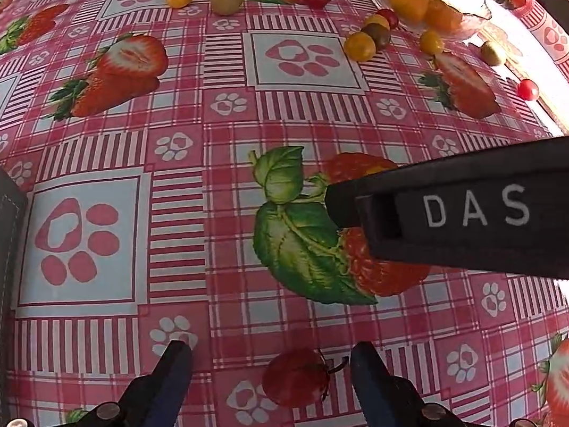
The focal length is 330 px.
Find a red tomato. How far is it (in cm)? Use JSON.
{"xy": [298, 384], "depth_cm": 10.7}
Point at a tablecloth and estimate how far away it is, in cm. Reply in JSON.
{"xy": [209, 123], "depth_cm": 15.8}
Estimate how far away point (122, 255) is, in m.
0.133
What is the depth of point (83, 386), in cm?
11.3
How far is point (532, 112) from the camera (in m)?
0.201
